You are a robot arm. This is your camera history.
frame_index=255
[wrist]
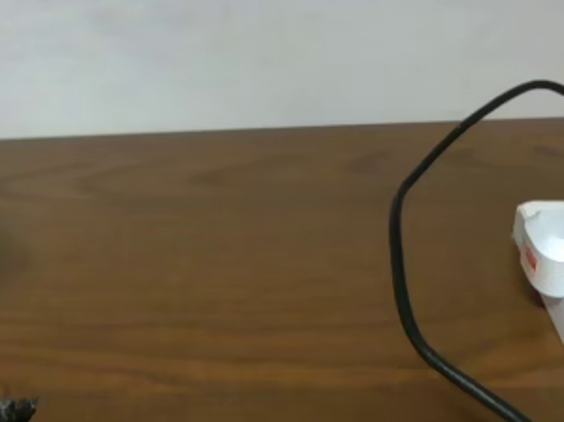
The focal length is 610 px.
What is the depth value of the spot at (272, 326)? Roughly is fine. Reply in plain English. The camera sees the spot at (272, 326) at a depth of 359 millimetres.
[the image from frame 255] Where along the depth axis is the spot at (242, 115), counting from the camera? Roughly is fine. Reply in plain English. From where the picture was taken, the spot at (242, 115) is about 612 millimetres away.
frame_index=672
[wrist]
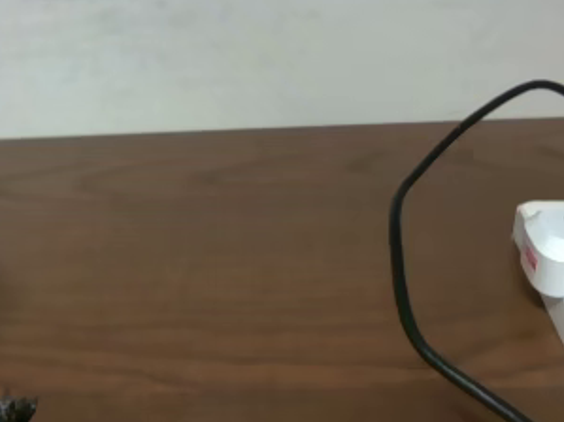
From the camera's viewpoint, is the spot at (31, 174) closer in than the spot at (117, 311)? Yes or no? no
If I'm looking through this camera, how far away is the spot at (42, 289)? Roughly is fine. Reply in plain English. In camera coordinates, the spot at (42, 289) has a depth of 416 millimetres.
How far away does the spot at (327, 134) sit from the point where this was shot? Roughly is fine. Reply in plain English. The depth of the spot at (327, 134) is 592 millimetres.
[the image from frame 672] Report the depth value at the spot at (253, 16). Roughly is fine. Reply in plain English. The camera sees the spot at (253, 16) at a depth of 561 millimetres.
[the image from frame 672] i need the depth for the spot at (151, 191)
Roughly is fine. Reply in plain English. The spot at (151, 191) has a depth from the camera of 522 millimetres.
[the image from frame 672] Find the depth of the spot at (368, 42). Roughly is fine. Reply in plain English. In camera coordinates, the spot at (368, 42) has a depth of 562 millimetres.
